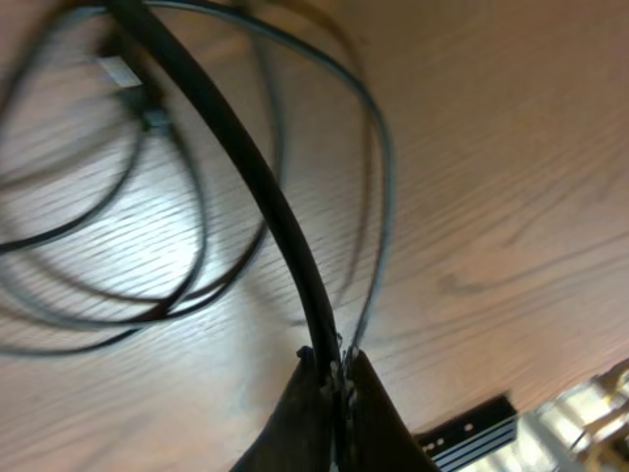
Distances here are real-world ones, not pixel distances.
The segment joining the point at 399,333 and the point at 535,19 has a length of 0.211m.
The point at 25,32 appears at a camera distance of 0.147m.
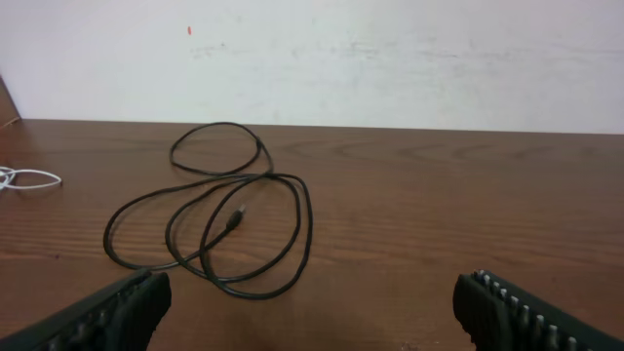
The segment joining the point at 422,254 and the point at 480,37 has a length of 0.415m.
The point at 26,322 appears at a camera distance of 0.256m.
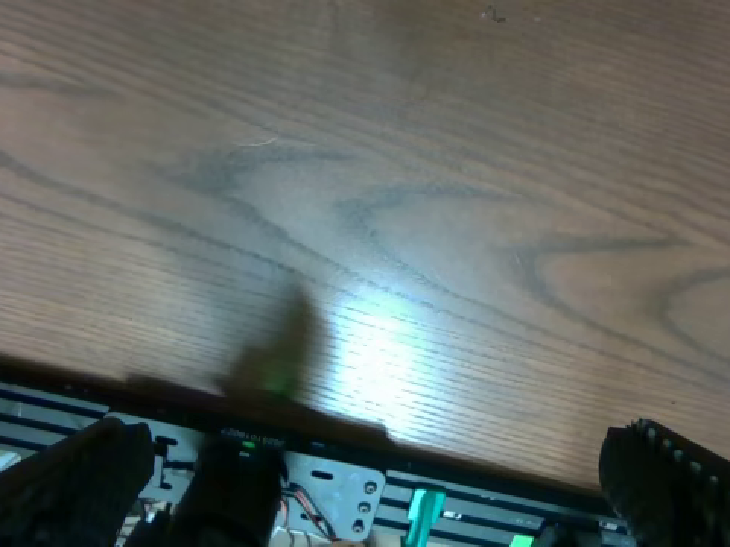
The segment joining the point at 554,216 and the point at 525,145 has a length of 0.049m.
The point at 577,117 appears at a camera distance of 0.286m.
